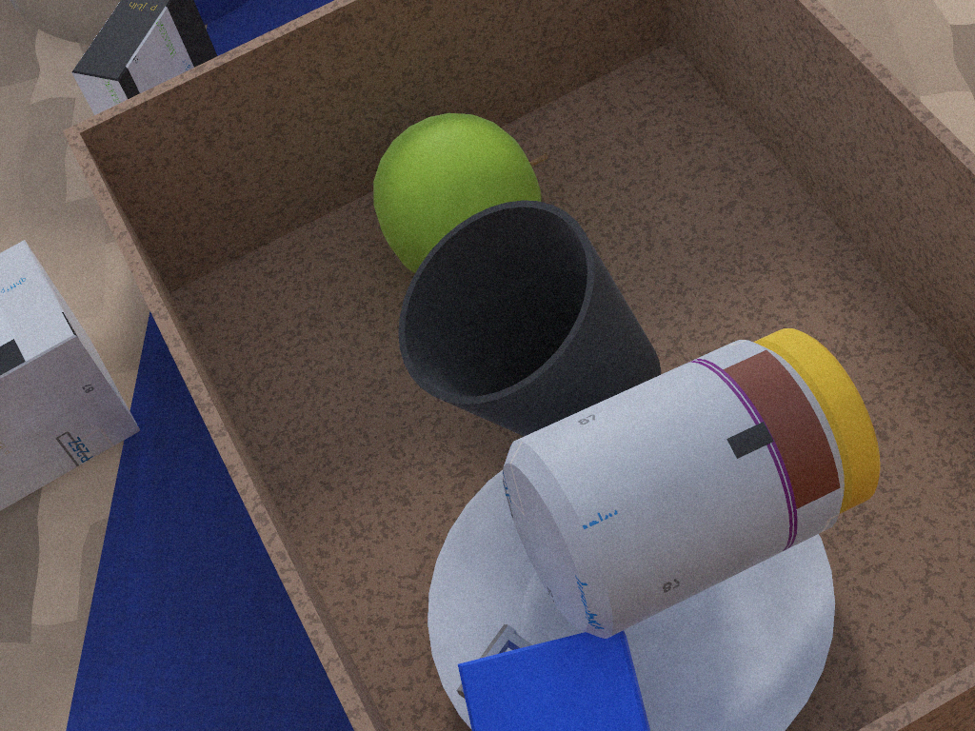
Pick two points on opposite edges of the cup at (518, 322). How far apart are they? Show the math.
True size: about 8.4 cm
Endpoints: (417, 383), (607, 270)
Size in the image = sqrt((607 - 417)^2 + (383 - 270)^2) = 221 px
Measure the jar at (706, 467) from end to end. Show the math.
True size: about 12.9 cm
Endpoints: (528, 555), (858, 393)
Size in the image = sqrt((858 - 528)^2 + (555 - 393)^2) = 368 px
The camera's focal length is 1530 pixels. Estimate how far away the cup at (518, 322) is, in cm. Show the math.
Depth = focal length * true size / size in the image = 1530 * 8.4 / 221 = 58.2 cm
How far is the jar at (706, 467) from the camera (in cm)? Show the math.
Depth = focal length * true size / size in the image = 1530 * 12.9 / 368 = 53.6 cm
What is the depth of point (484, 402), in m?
0.564
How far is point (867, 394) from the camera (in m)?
0.661
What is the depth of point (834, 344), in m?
0.678
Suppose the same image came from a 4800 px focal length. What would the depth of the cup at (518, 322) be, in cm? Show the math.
Depth = focal length * true size / size in the image = 4800 * 8.4 / 221 = 182.4 cm
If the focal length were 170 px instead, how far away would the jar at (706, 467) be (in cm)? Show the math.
Depth = focal length * true size / size in the image = 170 * 12.9 / 368 = 6.0 cm
